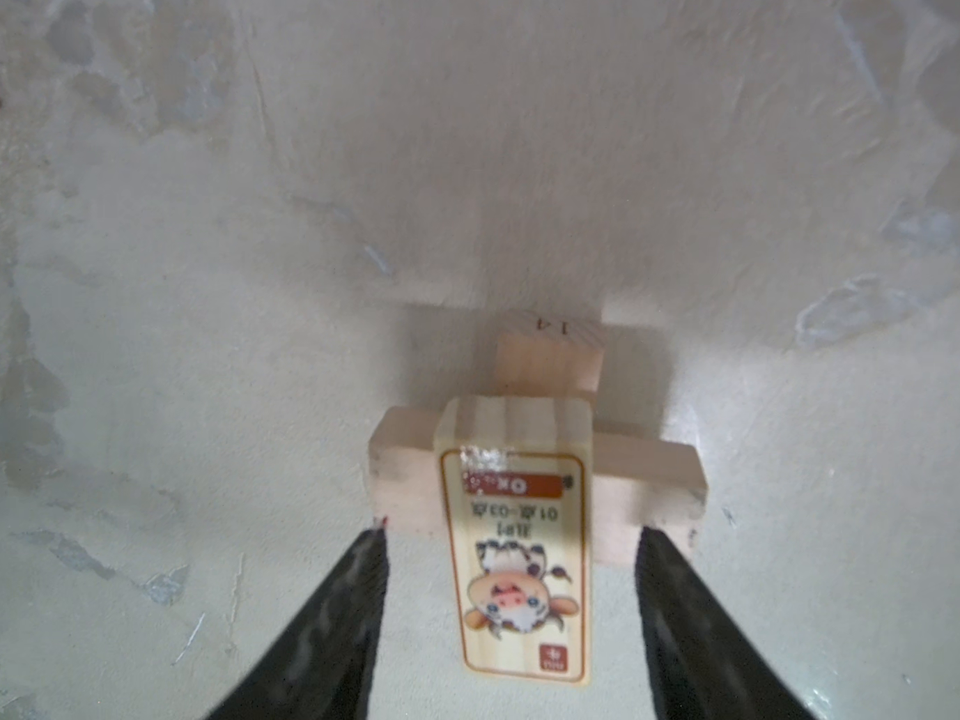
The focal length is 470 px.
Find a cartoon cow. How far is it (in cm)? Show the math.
Pixel: (513, 602)
Endpoints: (469, 585), (570, 597)
Size in pixels = √((570 - 469)² + (597 - 585)²) = 102 px
Physical size ≈ 2.0 cm
Distance from the camera = focal length · physical size / size in pixels = 470 · 2.0 / 102 = 9.2 cm
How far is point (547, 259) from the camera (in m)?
0.117
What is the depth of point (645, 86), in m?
0.102
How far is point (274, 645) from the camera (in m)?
0.065
